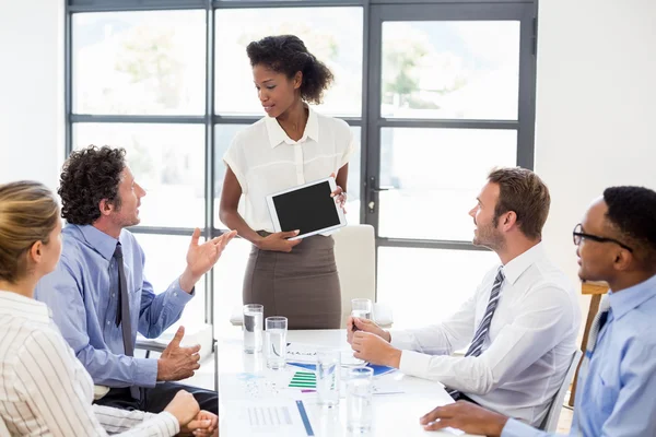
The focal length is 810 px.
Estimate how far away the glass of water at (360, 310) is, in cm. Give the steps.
Edge pixels: (351, 309), (372, 309)
Physical size ≈ 6.7 cm
Size in the image = 372 - 351 = 21 px
Distance = focal length × physical size / size in the image = 810 × 6.7 / 21 = 258.4 cm
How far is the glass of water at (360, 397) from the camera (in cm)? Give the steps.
Edge pixels: (360, 367), (357, 436)
Physical size ≈ 16.4 cm
Size in the image = √((360 - 357)² + (436 - 367)²) = 69 px
Distance = focal length × physical size / size in the image = 810 × 16.4 / 69 = 192.5 cm
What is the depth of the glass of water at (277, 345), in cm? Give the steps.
Edge pixels: (276, 316), (276, 369)
Physical size ≈ 15.7 cm
Size in the image = 369 - 316 = 53 px
Distance = focal length × physical size / size in the image = 810 × 15.7 / 53 = 239.9 cm
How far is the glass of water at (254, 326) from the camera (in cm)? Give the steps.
Edge pixels: (253, 304), (253, 353)
Physical size ≈ 15.6 cm
Size in the image = 353 - 304 = 49 px
Distance = focal length × physical size / size in the image = 810 × 15.6 / 49 = 257.9 cm
